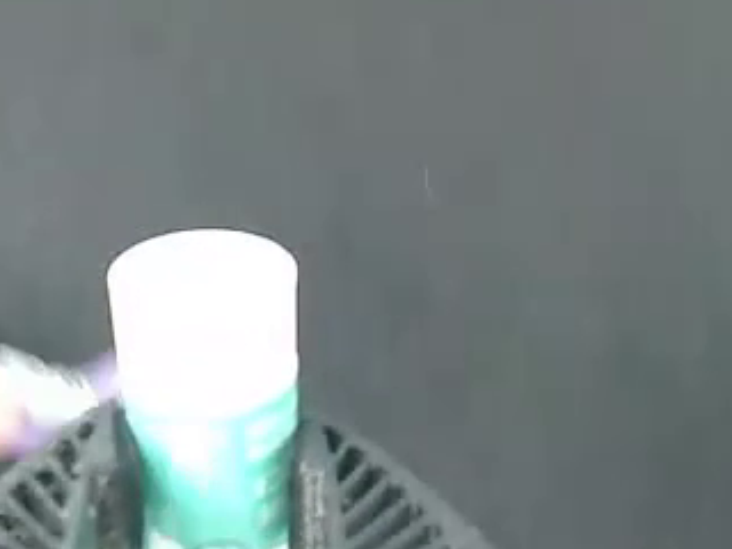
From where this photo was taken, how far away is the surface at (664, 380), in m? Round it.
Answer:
That's 0.33 m.
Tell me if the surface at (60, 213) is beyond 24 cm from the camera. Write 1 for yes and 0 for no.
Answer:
1
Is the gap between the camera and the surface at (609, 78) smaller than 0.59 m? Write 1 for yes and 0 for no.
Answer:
1
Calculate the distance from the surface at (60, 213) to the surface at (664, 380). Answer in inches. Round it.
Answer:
About 8 in.
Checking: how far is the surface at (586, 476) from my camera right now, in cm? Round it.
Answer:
Roughly 32 cm.
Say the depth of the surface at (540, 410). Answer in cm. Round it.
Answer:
Somewhere near 32 cm.
